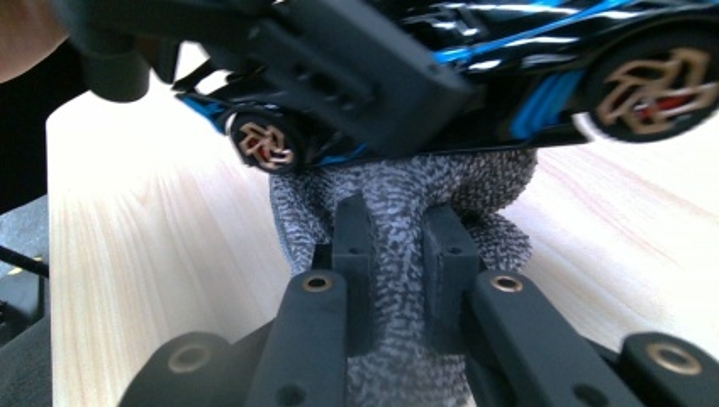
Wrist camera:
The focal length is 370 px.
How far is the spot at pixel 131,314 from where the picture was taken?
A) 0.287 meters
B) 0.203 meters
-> B)
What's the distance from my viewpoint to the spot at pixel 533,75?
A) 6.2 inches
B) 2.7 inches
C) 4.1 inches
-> B)
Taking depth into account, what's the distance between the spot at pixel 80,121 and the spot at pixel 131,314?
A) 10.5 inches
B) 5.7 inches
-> A)
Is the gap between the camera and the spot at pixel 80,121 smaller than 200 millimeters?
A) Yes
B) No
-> B)
